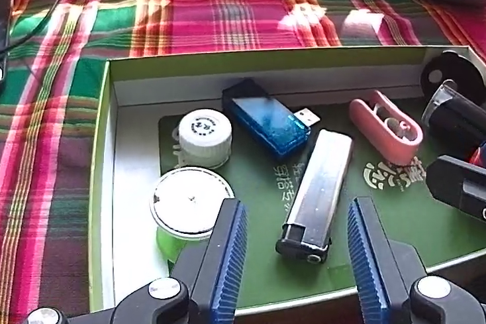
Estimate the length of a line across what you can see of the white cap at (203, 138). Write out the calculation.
Actual size: about 2.7 cm
Endpoints: (178, 138), (231, 138)
Size in the image = 231 - 178 = 53 px
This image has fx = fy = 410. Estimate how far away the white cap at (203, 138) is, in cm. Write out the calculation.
Distance = focal length * actual size / size in the image = 410 * 2.7 / 53 = 20.9 cm
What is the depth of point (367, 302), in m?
0.085
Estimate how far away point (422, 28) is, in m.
0.361
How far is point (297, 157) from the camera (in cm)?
22.3
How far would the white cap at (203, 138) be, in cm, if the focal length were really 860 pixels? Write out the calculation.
Distance = focal length * actual size / size in the image = 860 * 2.7 / 53 = 43.8 cm
